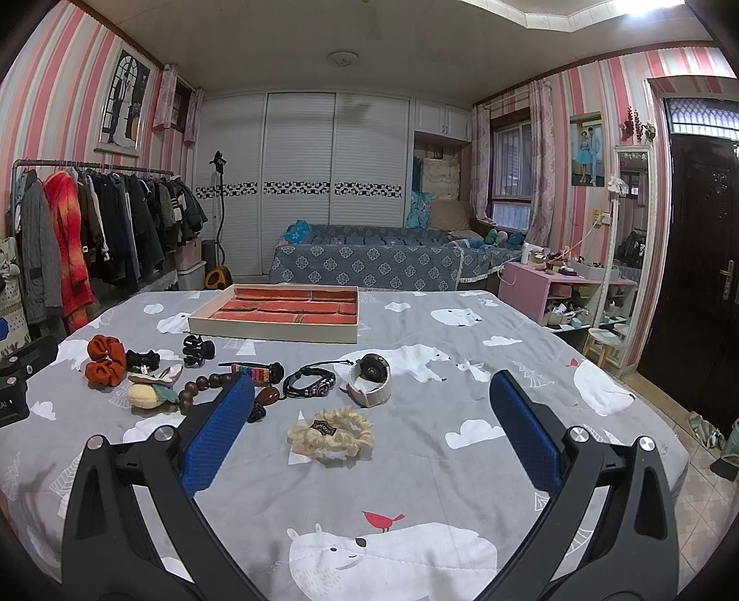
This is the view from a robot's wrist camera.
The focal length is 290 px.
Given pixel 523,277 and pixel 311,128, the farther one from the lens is pixel 311,128.
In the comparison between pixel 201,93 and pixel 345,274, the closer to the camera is pixel 345,274.
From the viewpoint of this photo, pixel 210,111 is 2.86 meters away.
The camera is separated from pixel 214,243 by 3.10 meters.
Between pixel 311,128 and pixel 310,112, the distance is 0.24 meters.
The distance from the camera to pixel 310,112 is 3.17 meters.
